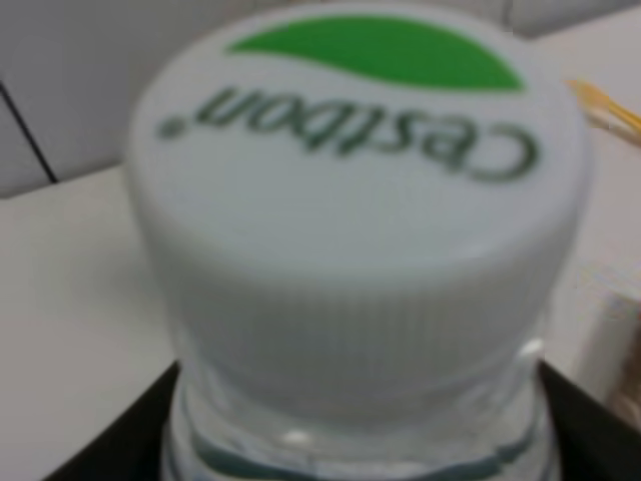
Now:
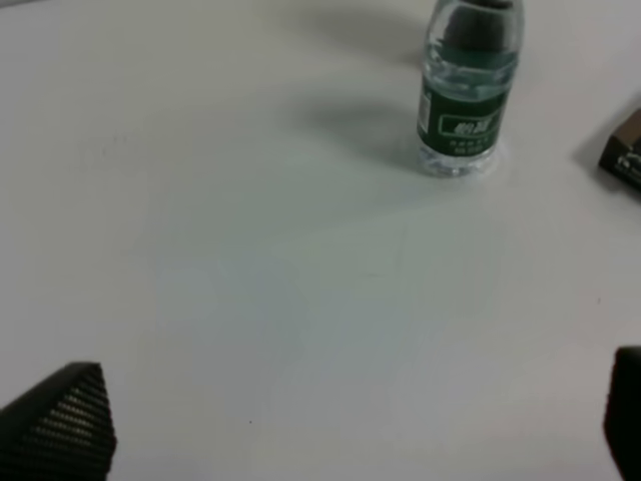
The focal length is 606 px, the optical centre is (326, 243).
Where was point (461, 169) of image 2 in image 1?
out of view
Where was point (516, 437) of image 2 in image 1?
out of view
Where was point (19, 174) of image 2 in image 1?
out of view
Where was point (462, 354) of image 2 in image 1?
out of view
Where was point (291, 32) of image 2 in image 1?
[88, 283]
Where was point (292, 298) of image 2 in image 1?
out of view
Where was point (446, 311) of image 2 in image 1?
out of view
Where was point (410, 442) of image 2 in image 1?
out of view
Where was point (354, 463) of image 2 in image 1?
out of view
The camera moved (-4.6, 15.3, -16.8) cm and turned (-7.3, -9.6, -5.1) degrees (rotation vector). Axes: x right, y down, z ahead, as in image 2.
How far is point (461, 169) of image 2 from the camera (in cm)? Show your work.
Match in image 1: out of view, so can't triangulate
Depth ~ 43.5 cm
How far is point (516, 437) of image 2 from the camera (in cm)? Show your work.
Match in image 1: out of view, so can't triangulate
Depth ~ 32.5 cm
